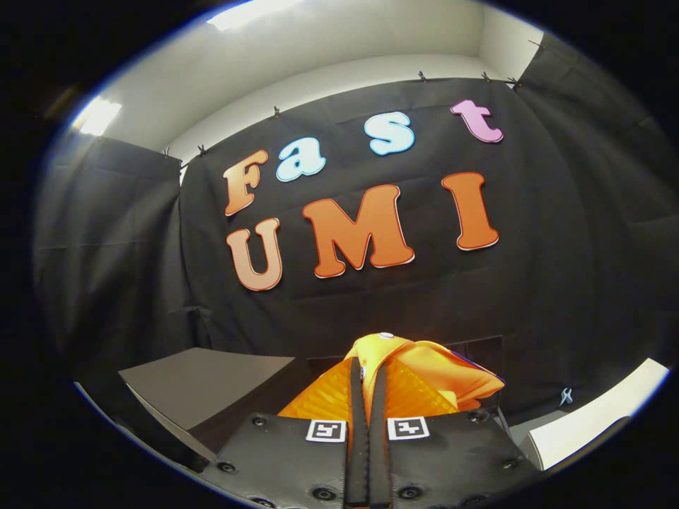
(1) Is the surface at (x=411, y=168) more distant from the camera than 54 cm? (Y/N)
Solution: Y
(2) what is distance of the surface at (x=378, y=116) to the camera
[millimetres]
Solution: 830
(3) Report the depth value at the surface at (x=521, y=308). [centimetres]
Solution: 62.9
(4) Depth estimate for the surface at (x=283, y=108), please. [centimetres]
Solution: 111.3
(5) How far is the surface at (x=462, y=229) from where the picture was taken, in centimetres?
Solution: 70.4
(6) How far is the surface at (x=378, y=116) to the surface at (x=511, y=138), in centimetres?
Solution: 60.4
